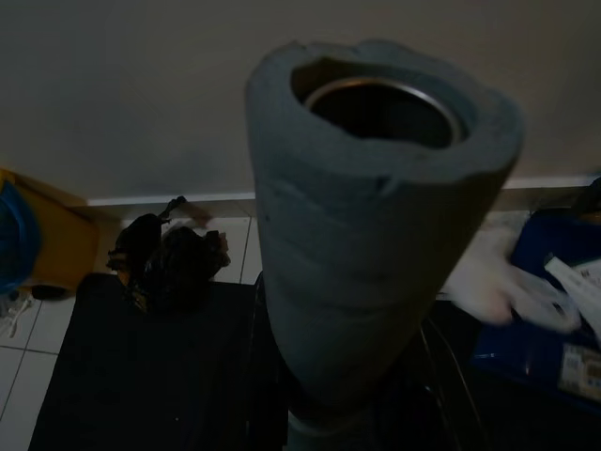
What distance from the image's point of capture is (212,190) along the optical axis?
2.272ft

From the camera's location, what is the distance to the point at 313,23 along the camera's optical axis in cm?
33.2

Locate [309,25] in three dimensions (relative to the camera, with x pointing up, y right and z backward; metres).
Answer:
(0.175, 0.006, -0.335)

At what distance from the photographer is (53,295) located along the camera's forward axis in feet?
2.781

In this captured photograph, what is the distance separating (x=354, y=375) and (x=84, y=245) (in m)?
0.927

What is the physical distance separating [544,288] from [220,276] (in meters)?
0.532

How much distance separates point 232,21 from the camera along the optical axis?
341 mm

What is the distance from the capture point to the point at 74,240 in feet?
2.713

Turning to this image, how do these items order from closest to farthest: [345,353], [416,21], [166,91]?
[345,353], [416,21], [166,91]

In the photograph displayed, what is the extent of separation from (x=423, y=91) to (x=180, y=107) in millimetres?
457

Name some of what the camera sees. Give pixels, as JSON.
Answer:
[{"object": "grey foam-sleeved pole", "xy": [376, 217]}]

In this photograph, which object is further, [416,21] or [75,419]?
[75,419]

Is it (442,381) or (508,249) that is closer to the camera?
(442,381)

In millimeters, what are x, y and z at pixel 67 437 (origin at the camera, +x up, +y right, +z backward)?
(-422, -467, -756)

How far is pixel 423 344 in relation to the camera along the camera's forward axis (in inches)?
2.59

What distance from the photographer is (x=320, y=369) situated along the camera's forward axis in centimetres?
6.1

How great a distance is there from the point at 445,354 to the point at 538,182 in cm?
54.7

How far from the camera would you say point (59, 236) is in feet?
2.626
